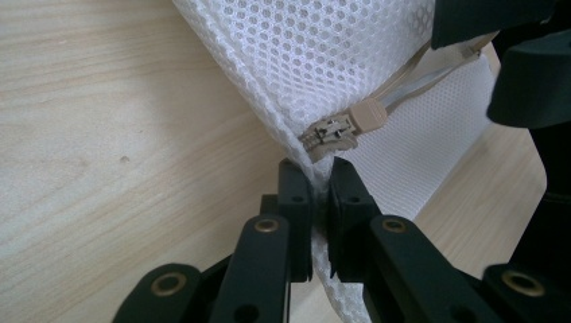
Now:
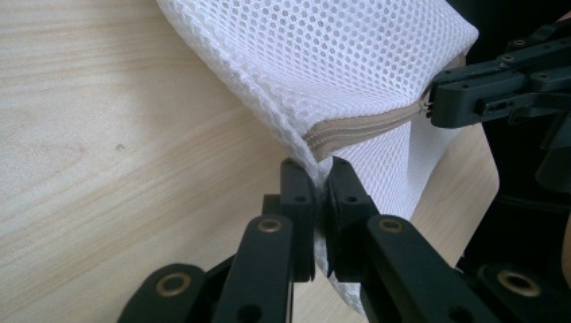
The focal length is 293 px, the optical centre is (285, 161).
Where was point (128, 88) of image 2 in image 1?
[132, 95]
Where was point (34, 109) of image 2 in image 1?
[33, 123]
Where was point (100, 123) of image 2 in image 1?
[102, 134]
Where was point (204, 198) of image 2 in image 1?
[216, 211]
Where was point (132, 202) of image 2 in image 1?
[139, 218]
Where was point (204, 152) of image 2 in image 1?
[215, 161]
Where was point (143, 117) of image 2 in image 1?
[148, 126]
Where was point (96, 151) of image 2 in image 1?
[99, 164]
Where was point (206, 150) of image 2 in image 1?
[218, 158]
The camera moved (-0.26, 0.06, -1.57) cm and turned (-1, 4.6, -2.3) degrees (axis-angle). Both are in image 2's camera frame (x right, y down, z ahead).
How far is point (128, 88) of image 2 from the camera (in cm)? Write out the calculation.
Same point in image 1: (132, 95)
Lens distortion: small
Without the rotation = (132, 95) rotated by (1, -4.6, 2.3) degrees = (103, 79)
Shift in x = 103 − 128 = -25 px
Pixels from centre = 103 − 285 = -182 px
Depth = (focal length × move right − pixels from centre × move ahead) ÷ shift = (293 × (-0.26) − (-182) × (-1.57)) ÷ (-25) = (-76.18 − 285.74) ÷ (-25) = -361.92 ÷ (-25) = 14.5 cm
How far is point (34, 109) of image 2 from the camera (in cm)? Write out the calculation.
Same point in image 1: (33, 123)
Lens distortion: small
Without the rotation = (33, 123) rotated by (1, -4.6, 2.3) degrees = (-10, 103)
Shift in x = -10 − 34 = -44 px
Pixels from centre = -10 − 285 = -295 px
Depth = (focal length × move right − pixels from centre × move ahead) ÷ shift = (293 × (-0.26) − (-295) × (-1.57)) ÷ (-44) = (-76.18 − 463.15) ÷ (-44) = -539.33 ÷ (-44) = 12.3 cm
